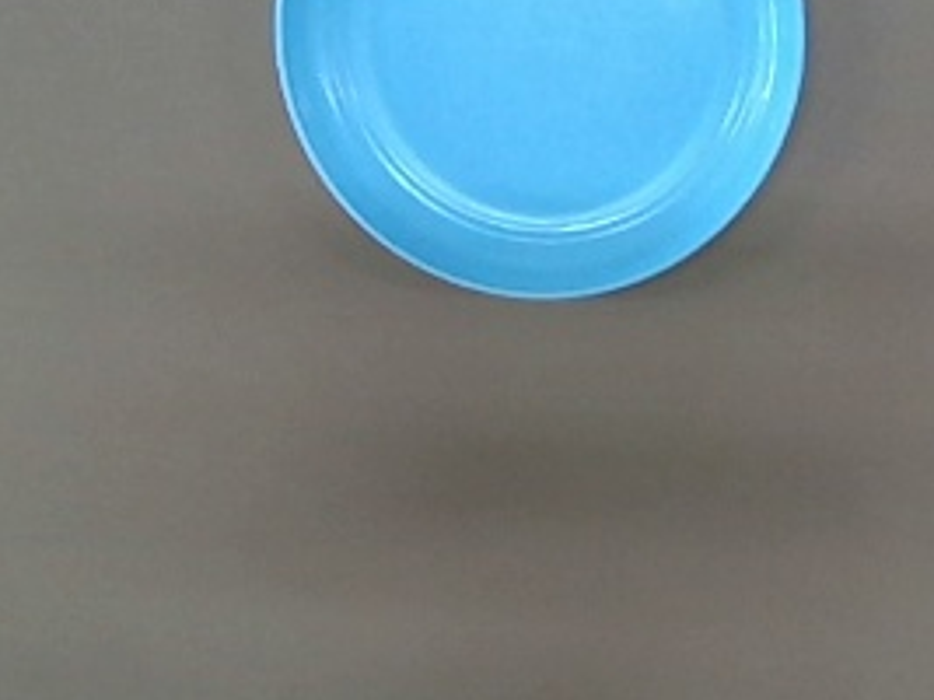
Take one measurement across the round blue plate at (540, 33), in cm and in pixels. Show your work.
Actual size ≈ 19.8 cm
Edge pixels: (274, 31), (806, 31)
Apparent size = 806 − 274 = 532 px
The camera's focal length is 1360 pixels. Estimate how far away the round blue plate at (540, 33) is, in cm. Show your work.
Distance = focal length × actual size / apparent size = 1360 × 19.8 / 532 = 50.6 cm
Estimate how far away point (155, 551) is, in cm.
59.1
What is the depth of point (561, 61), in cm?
52.4
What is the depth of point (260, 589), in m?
0.59
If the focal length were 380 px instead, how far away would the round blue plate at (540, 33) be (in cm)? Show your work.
Distance = focal length × actual size / apparent size = 380 × 19.8 / 532 = 14.1 cm
